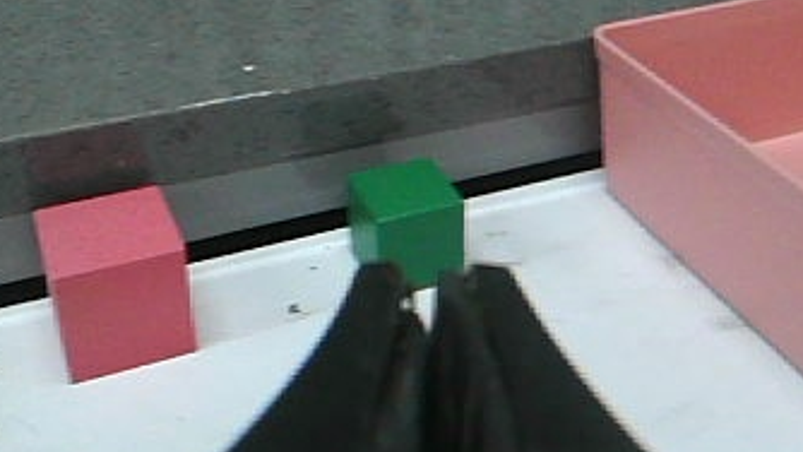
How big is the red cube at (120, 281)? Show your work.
Real size ≈ 8.1 cm
Opposite edges: (99, 197), (141, 363)
Apparent size = √((141 - 99)² + (363 - 197)²) = 171 px
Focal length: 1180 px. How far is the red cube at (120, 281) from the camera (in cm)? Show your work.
Distance = focal length · real size / apparent size = 1180 · 8.1 / 171 = 55.9 cm
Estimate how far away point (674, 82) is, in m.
0.69
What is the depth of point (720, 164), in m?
0.57
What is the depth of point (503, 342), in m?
0.10
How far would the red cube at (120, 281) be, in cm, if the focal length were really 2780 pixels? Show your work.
Distance = focal length · real size / apparent size = 2780 · 8.1 / 171 = 131.7 cm
